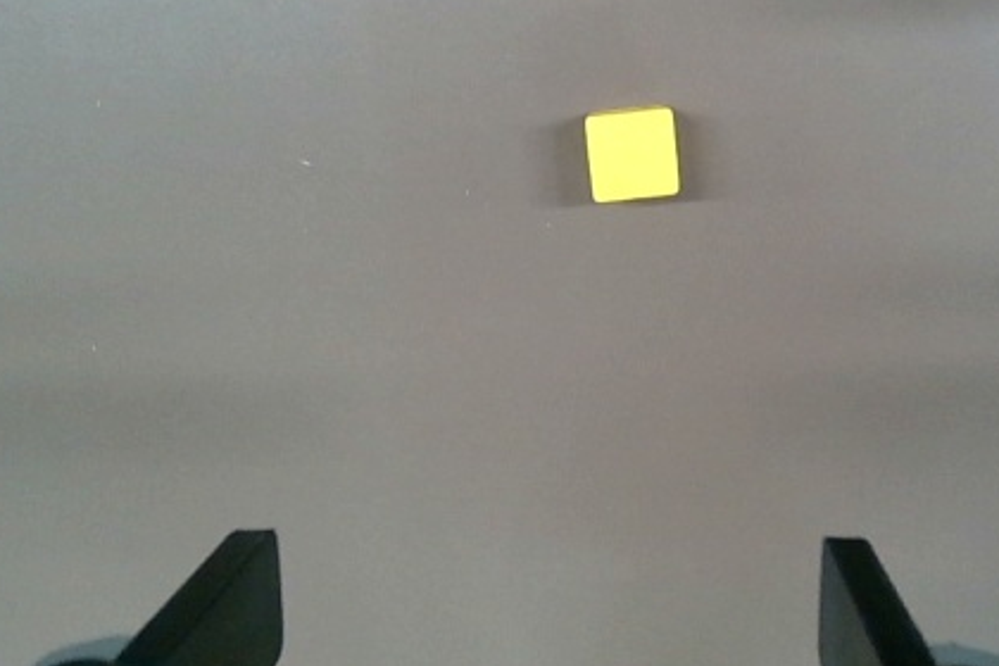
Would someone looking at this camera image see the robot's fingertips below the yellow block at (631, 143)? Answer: Yes.
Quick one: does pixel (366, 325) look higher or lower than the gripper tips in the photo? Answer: Higher.
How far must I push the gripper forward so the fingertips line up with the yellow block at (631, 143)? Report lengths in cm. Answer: 36.6 centimetres.
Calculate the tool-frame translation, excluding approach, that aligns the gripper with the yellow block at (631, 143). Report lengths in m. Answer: Right by 0.021 metres, up by 0.064 metres.
